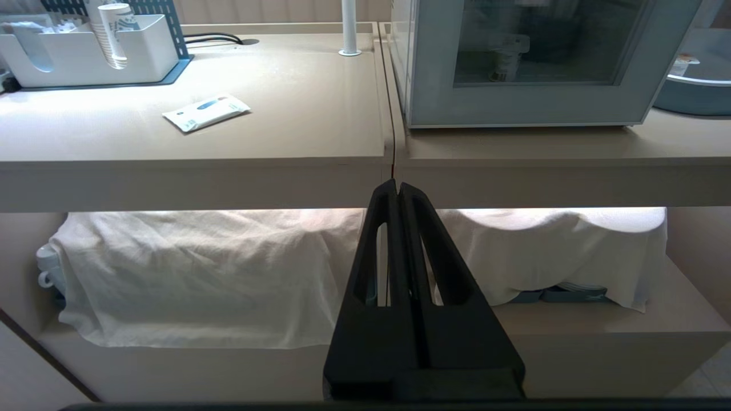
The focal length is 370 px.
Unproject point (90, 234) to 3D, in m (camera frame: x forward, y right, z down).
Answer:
(0.868, -0.637, 0.053)

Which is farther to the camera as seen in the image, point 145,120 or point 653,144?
point 145,120

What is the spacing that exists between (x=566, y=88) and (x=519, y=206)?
0.189m

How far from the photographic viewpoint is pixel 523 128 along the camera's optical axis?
0.601 meters

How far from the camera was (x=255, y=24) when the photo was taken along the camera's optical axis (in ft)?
3.439

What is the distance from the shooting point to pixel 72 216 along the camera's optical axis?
0.895 meters

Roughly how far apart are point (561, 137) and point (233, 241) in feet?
2.245

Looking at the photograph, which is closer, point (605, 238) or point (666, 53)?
point (666, 53)

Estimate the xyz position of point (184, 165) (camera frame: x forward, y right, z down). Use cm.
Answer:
(54.6, -26.3, -6.7)

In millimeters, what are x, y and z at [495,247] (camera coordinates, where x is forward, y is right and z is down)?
(815, 286, 78)

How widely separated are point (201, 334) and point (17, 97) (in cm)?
59.7

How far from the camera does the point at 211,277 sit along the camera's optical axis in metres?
0.848

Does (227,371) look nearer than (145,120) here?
No

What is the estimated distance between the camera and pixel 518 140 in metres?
0.575

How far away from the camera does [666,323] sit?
0.888 metres

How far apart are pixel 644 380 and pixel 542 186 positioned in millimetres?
840

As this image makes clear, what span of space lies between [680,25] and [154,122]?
2.605 feet

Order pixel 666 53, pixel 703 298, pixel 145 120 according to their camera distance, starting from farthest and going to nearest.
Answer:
1. pixel 703 298
2. pixel 145 120
3. pixel 666 53

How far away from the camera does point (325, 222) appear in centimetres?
83.1

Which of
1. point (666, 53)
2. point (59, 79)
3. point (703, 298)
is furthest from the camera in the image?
point (703, 298)

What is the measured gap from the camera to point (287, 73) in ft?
2.657

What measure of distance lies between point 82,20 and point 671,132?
1101 mm

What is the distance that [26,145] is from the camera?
577mm
